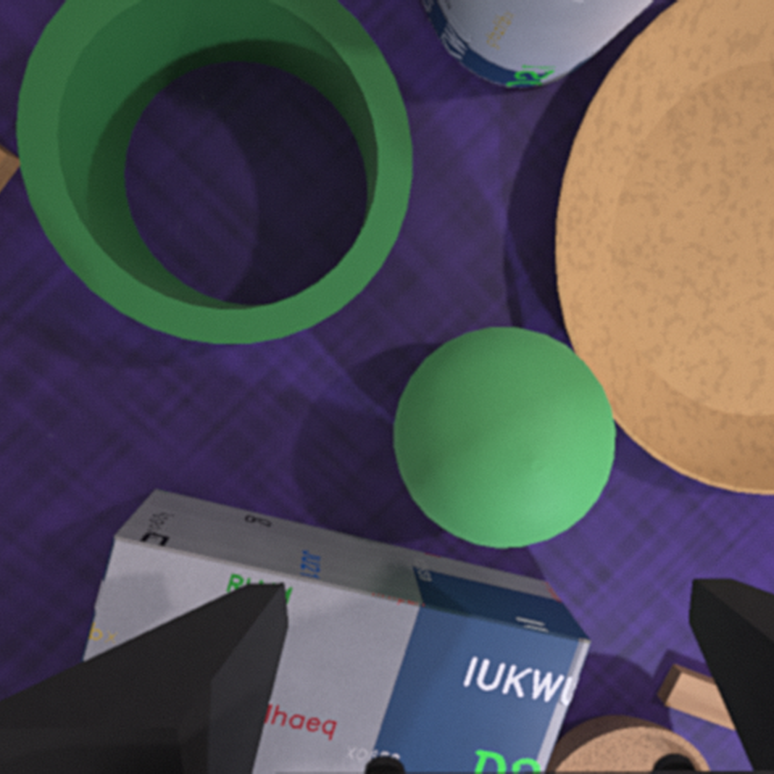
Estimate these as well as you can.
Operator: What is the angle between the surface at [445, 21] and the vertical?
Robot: about 0 degrees
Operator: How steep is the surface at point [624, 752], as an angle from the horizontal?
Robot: about 0 degrees
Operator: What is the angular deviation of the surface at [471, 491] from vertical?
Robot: about 56 degrees
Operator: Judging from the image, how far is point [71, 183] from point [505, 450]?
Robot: about 12.6 cm
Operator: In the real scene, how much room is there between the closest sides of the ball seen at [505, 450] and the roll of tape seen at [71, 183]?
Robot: about 2.9 cm
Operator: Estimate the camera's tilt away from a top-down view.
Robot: about 10 degrees
